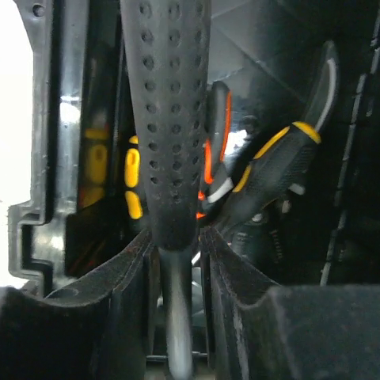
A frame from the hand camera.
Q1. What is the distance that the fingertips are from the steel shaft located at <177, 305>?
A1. ~1.5 in.

